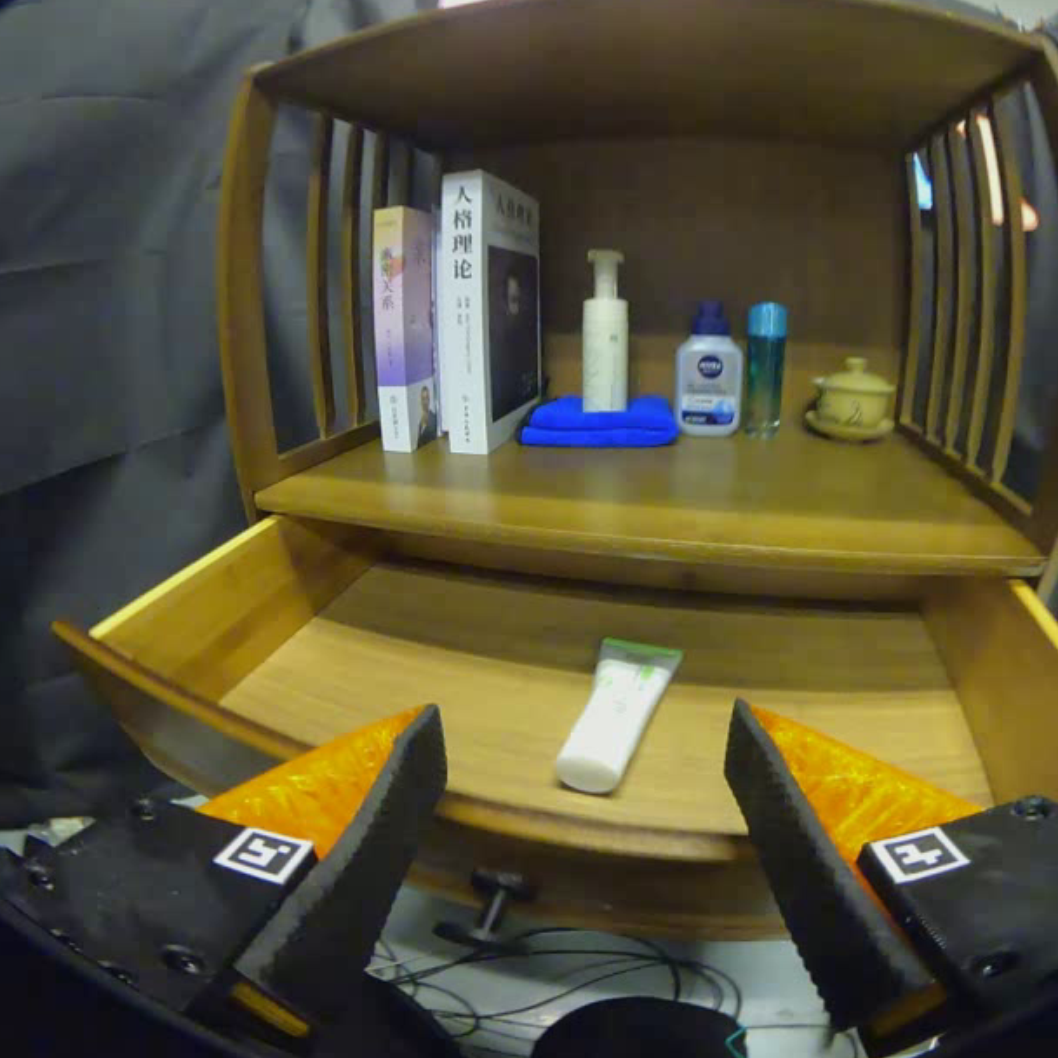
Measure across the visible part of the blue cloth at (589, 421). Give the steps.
Actual size: about 12.6 cm
Opposite edges: (528, 421), (674, 421)
Size in the image = 674 - 528 = 146 px
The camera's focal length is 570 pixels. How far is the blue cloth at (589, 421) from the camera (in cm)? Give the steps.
Depth = focal length * actual size / size in the image = 570 * 12.6 / 146 = 49.2 cm
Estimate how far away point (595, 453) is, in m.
0.467
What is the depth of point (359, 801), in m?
0.091
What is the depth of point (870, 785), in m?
0.093
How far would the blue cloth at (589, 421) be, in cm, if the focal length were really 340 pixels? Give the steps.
Depth = focal length * actual size / size in the image = 340 * 12.6 / 146 = 29.3 cm
